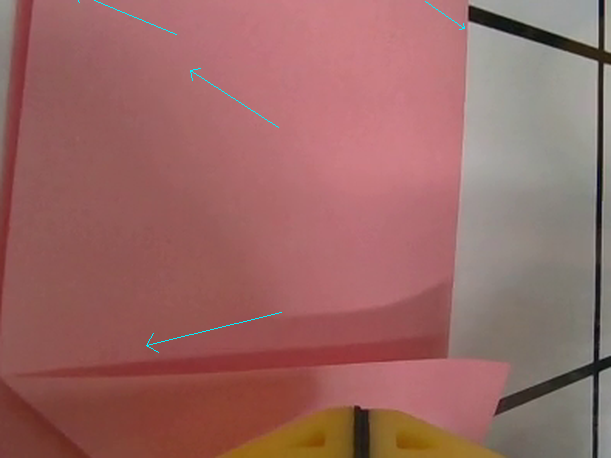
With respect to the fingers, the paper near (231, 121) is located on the left.
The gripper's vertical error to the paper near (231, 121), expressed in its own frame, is 4 cm up.
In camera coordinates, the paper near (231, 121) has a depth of 11 cm.
